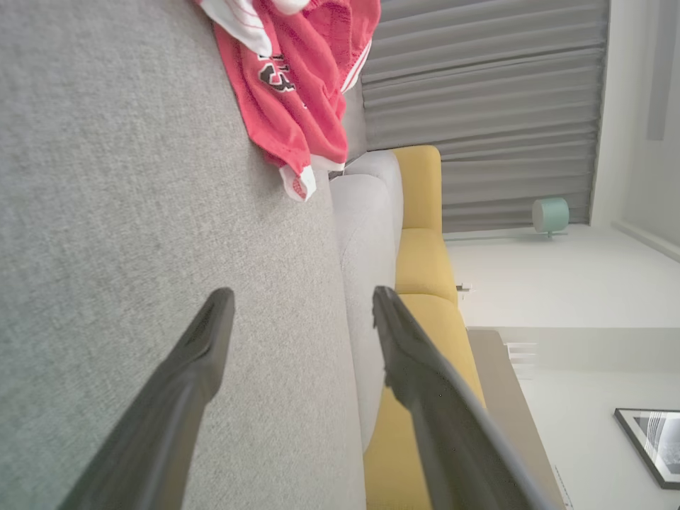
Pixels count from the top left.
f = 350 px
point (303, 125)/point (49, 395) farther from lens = Point (303, 125).
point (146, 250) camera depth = 124 millimeters.
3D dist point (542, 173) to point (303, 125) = 3887 millimeters.
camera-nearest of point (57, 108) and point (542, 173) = Point (57, 108).
